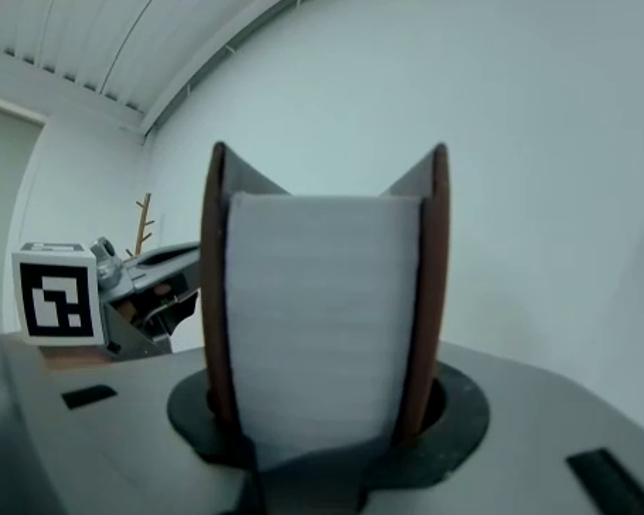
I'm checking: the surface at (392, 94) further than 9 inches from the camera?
Yes
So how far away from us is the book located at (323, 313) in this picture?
About 2.2 inches
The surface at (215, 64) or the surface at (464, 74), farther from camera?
The surface at (215, 64)
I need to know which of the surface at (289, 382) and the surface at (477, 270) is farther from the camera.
The surface at (477, 270)
